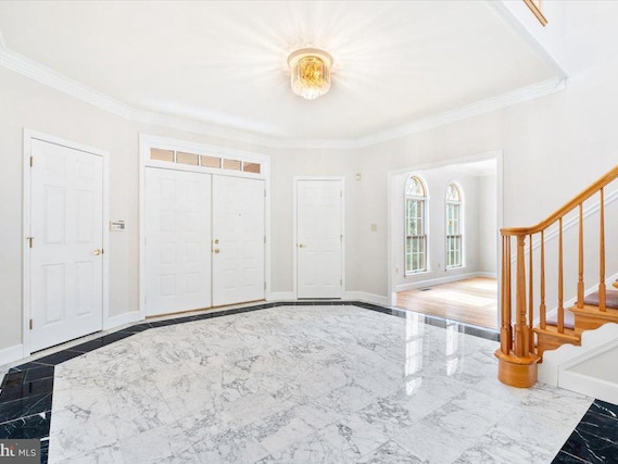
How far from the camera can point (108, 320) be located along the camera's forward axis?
3.76 m

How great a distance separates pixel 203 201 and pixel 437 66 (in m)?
3.34

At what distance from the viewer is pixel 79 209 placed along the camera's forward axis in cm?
346

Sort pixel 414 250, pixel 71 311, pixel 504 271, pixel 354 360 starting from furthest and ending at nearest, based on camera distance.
pixel 414 250 → pixel 71 311 → pixel 354 360 → pixel 504 271

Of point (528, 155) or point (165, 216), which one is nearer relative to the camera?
point (528, 155)

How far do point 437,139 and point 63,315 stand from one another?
4.77 m

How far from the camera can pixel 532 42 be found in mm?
2567

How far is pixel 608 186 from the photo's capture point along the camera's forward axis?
2.89 meters

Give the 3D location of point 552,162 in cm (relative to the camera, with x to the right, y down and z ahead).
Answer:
(248, -71, 325)

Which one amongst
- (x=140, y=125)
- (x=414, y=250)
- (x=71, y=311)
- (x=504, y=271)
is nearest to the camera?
(x=504, y=271)

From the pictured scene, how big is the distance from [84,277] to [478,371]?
13.0 ft

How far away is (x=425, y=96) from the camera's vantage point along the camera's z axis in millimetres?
3603

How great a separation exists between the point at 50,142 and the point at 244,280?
9.53 ft

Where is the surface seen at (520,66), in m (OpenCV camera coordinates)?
(1.97, -1.53, 2.96)

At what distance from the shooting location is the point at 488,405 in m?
2.08

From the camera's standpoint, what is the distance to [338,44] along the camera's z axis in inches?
103

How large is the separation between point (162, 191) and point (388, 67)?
314 cm

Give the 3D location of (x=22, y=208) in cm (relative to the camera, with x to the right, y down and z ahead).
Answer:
(-259, -22, 294)

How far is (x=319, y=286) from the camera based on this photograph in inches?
209

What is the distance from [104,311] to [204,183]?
2029mm

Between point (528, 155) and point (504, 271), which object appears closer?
point (504, 271)

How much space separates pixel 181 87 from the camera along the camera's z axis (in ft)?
11.3

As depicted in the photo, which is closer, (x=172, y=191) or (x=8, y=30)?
(x=8, y=30)
